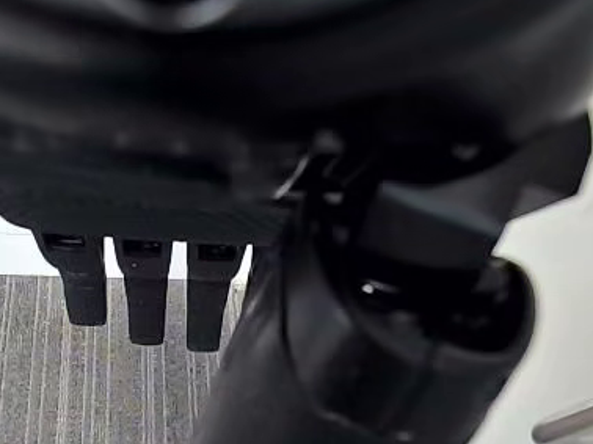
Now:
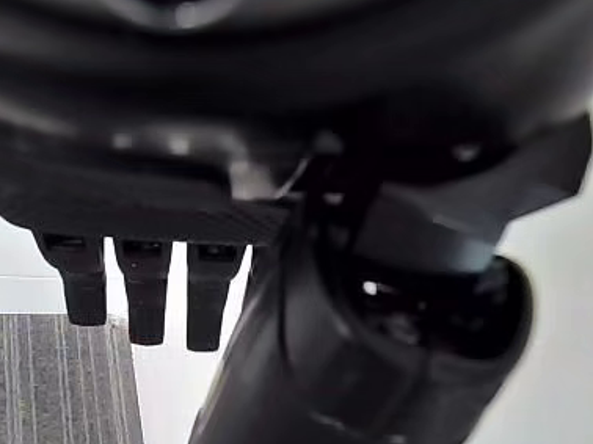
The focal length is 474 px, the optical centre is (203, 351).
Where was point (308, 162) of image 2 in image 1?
on the gripper
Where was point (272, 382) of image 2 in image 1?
on the gripper
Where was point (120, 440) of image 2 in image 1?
hidden
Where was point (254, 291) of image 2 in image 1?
on the gripper
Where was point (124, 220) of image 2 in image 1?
on the gripper
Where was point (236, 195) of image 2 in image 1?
on the gripper
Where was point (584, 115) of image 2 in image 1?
on the gripper
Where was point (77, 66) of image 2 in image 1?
on the gripper
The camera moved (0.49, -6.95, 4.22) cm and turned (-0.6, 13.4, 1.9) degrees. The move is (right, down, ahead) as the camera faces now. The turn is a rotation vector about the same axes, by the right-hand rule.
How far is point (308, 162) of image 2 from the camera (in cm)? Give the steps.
Match in image 1: it moves with the camera, so can't triangulate
Depth by eye ≈ 5.6 cm
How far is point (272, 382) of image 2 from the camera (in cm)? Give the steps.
Match in image 1: it moves with the camera, so can't triangulate
Depth by eye ≈ 6.1 cm
